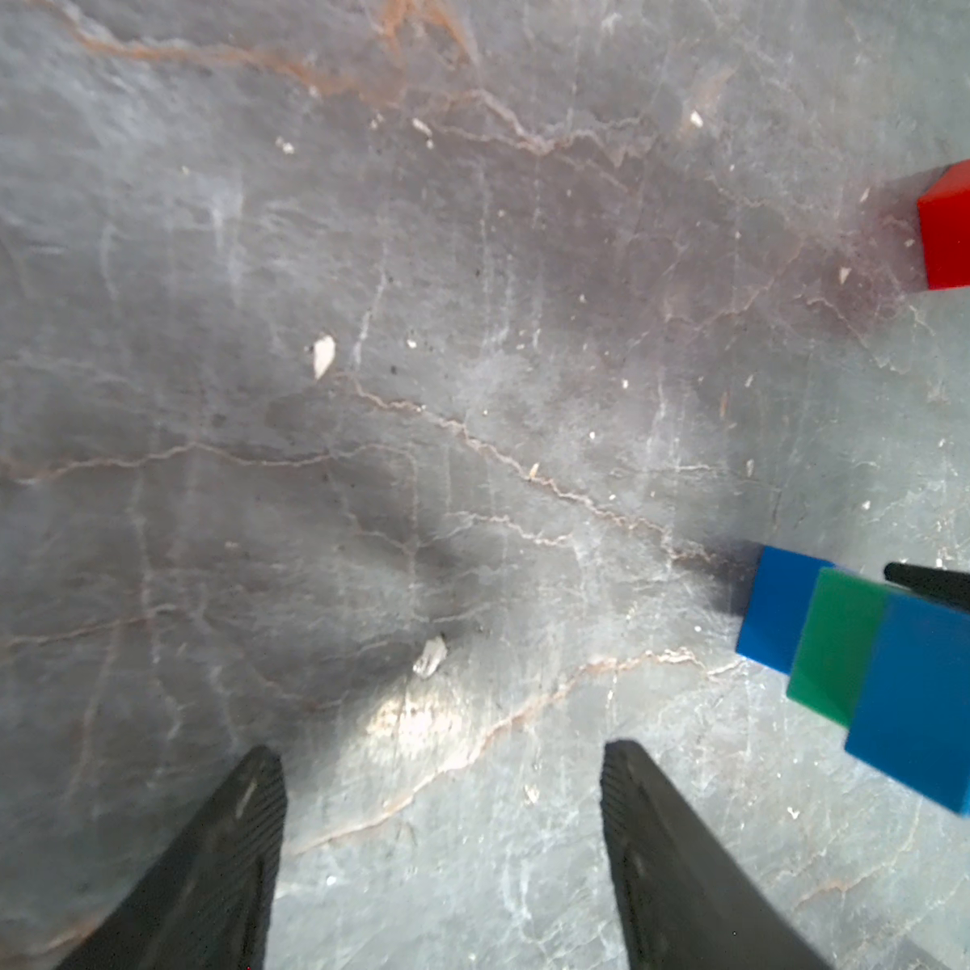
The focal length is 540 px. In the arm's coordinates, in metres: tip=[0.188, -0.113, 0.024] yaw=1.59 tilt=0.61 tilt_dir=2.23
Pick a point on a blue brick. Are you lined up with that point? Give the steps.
Blue brick: at (784, 574)
Where the gripper would land if it went straight down: (397, 732)
Error right in the image ≈ 0.119 m
Error up in the image ≈ 0.015 m
Image right, in the arm's axes = (cos(yaw), sin(yaw)) = (cos(1.59), sin(1.59)) = (-0.019, 1.000)
Image up, in the arm's axes = (-sin(yaw), cos(yaw)) = (-1.000, -0.019)
Move = error right × image right + error up × image up = 0.119 × (-0.019, 1.000) + 0.015 × (-1.000, -0.019) = (-0.017, 0.119) m
New position = tip + move = (0.188, -0.113) + (-0.017, 0.119) = (0.171, 0.006) m
Length of the move = √((-0.017)² + 0.119²) = 0.120 m
Lined up (within 0.02 m)? 0.120 ≥ 0.02, so no
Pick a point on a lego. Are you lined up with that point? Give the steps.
Lego: at (941, 729)
Where the gripper would land if it went straight down: (397, 732)
Error right in the image ≈ 0.093 m
Error up in the image ≈ 0.000 m
Image right, in the arm's axes = (cos(yaw), sin(yaw)) = (cos(1.59), sin(1.59)) = (-0.019, 1.000)
Image up, in the arm's axes = (-sin(yaw), cos(yaw)) = (-1.000, -0.019)
Move = error right × image right + error up × image up = 0.093 × (-0.019, 1.000) + 0.000 × (-1.000, -0.019) = (-0.002, 0.093) m
New position = tip + move = (0.188, -0.113) + (-0.002, 0.093) = (0.186, -0.020) m
Length of the move = √((-0.002)² + 0.093²) = 0.093 m
Lined up (within 0.02 m)? 0.093 ≥ 0.02, so no
